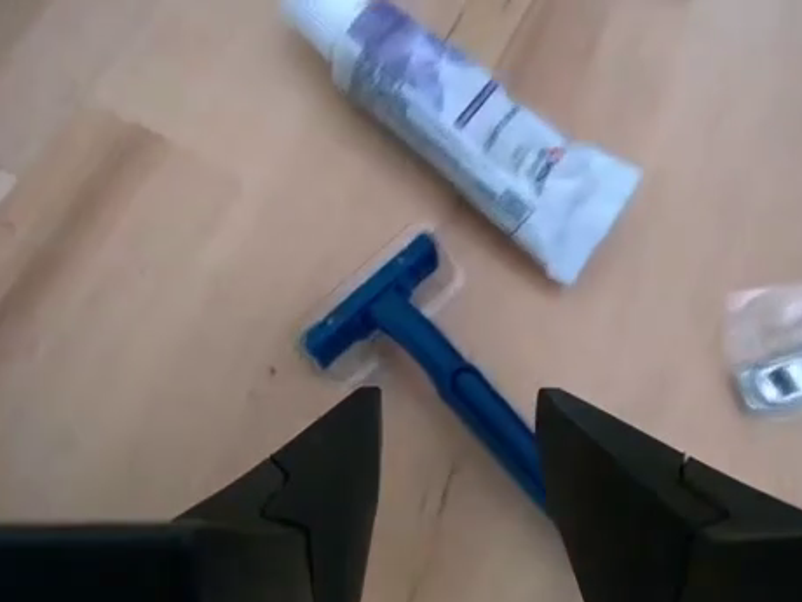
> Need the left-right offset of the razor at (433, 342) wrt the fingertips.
Left: 0.5 cm.
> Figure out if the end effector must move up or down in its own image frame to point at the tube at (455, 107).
Up.
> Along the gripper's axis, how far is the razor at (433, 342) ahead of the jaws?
2.2 cm.
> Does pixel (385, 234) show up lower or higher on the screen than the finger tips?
Higher.
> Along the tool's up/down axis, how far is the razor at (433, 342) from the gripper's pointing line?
Up: 0.7 cm.
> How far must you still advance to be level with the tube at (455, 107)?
5.0 cm.
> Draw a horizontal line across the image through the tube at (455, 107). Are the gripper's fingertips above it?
No.
